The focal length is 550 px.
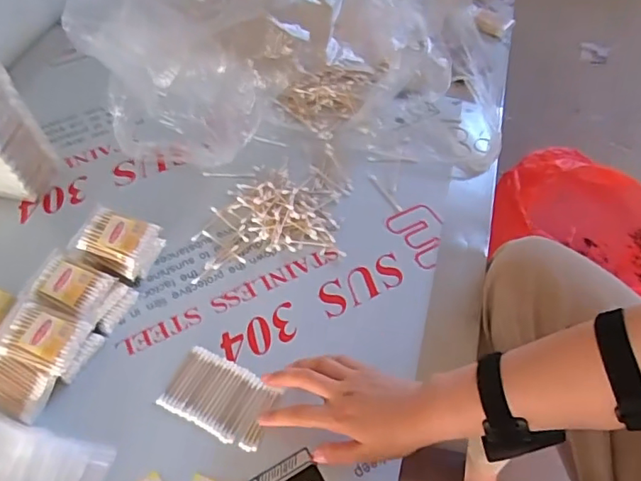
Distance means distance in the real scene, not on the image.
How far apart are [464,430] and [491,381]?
4.7cm

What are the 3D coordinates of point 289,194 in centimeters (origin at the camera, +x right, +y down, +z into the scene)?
(-3.9, -5.9, 69.8)

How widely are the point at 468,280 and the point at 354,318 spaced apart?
0.494ft

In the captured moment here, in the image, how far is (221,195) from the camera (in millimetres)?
729

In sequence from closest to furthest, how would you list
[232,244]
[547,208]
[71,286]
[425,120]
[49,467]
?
[49,467], [71,286], [232,244], [425,120], [547,208]

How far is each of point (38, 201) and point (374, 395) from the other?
50.7 cm

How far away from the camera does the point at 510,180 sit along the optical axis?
3.059 ft

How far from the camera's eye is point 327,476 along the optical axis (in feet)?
1.730

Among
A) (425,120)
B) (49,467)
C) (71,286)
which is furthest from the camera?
(425,120)

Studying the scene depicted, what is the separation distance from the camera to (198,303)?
2.080ft

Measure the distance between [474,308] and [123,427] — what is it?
0.403m

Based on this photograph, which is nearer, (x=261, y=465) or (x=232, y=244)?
(x=261, y=465)

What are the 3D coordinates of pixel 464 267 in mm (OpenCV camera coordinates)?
(179, 34, 674)

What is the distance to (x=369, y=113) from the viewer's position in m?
0.810

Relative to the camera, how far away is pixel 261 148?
29.80 inches

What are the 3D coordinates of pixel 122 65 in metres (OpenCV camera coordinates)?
(-0.228, -0.202, 0.636)

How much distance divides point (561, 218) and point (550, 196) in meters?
0.055

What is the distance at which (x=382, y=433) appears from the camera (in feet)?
1.592

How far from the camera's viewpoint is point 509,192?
933mm

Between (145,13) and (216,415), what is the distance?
510 mm

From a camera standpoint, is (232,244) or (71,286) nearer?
(71,286)

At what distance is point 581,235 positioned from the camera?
1.172 metres

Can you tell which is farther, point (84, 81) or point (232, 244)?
point (84, 81)
